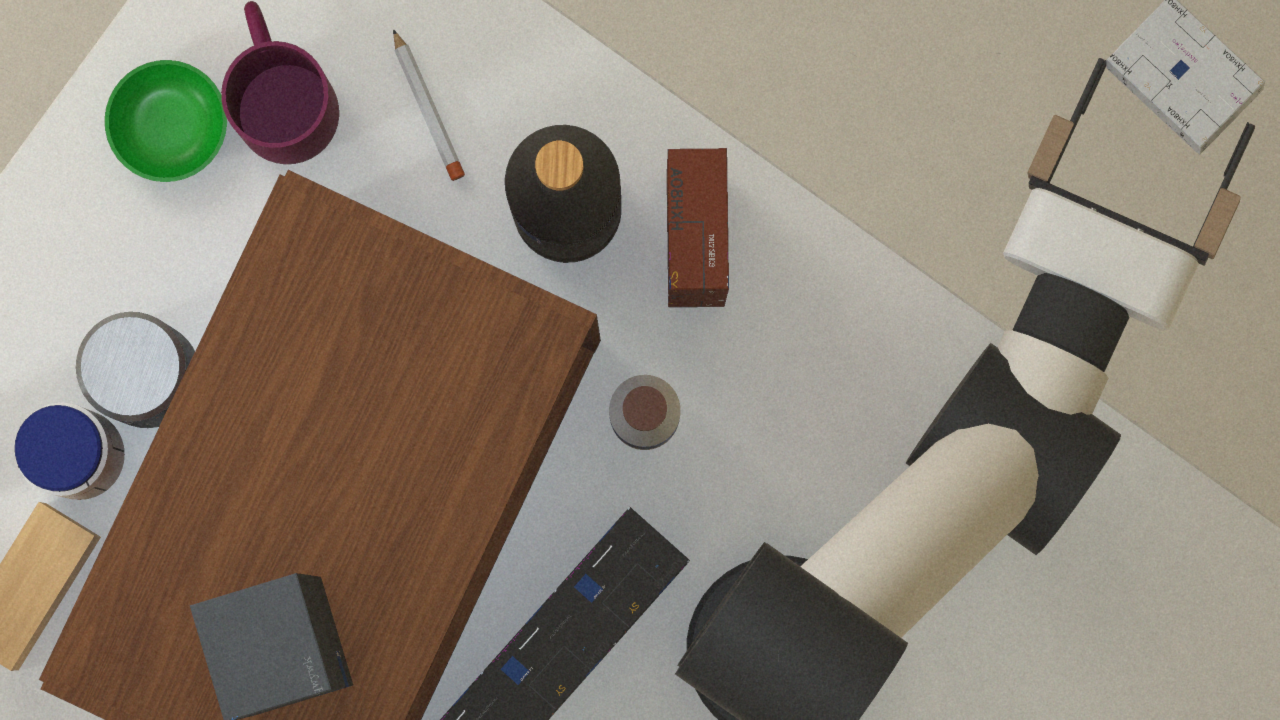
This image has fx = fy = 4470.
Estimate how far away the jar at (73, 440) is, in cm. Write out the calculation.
Real size ≈ 6.1 cm
Opposite edges: (55, 495), (84, 408)
Apparent size = √((84 - 55)² + (495 - 408)²) = 92 px
Depth = focal length × real size / apparent size = 4470 × 6.1 / 92 = 296.4 cm
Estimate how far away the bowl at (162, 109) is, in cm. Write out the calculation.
Real size ≈ 8.3 cm
Opposite edges: (151, 62), (179, 179)
Apparent size = √((179 - 151)² + (179 - 62)²) = 120 px
Depth = focal length × real size / apparent size = 4470 × 8.3 / 120 = 309.2 cm
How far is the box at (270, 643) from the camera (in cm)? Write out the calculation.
Real size ≈ 7.2 cm
Opposite edges: (253, 586), (289, 704)
Apparent size = √((289 - 253)² + (704 - 586)²) = 123 px
Depth = focal length × real size / apparent size = 4470 × 7.2 / 123 = 261.7 cm
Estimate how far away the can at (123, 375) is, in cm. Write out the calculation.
Real size ≈ 7.4 cm
Opposite edges: (105, 415), (152, 316)
Apparent size = √((152 - 105)² + (415 - 316)²) = 110 px
Depth = focal length × real size / apparent size = 4470 × 7.4 / 110 = 300.7 cm
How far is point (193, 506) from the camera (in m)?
2.840
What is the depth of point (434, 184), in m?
3.118
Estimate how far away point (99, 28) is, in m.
4.037
